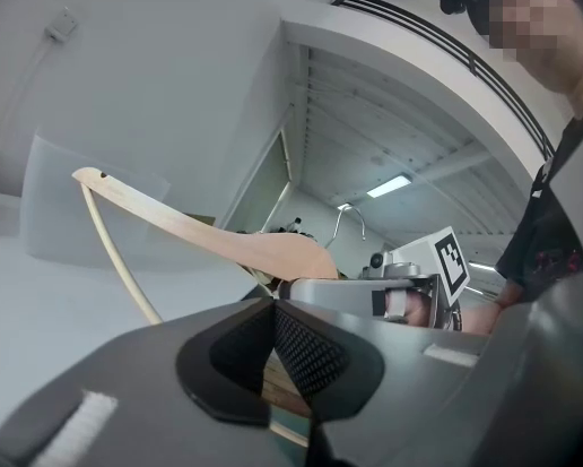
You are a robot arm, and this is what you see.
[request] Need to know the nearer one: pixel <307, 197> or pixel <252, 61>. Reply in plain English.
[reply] Pixel <252, 61> is closer.
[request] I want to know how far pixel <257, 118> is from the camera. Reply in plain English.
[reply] 139 cm.
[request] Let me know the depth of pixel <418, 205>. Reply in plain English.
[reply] I'd estimate 313 cm.
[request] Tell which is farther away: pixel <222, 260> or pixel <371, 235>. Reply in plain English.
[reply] That would be pixel <371, 235>.
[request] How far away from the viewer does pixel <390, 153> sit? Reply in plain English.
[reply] It's 221 cm away.
